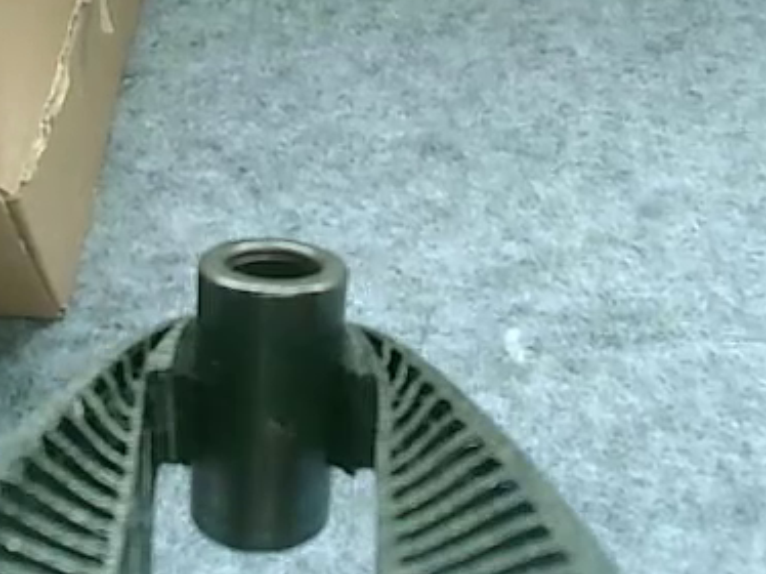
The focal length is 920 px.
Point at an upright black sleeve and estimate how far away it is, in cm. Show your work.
Location: (267, 437)
Opposite edges: (171, 391), (372, 398)
Apparent size = sqrt((372 - 171)^2 + (398 - 391)^2) = 201 px
Actual size: about 2.4 cm
Depth = focal length * actual size / apparent size = 920 * 2.4 / 201 = 11.0 cm
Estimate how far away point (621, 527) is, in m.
0.20
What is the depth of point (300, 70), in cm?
28.2
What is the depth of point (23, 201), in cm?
19.4
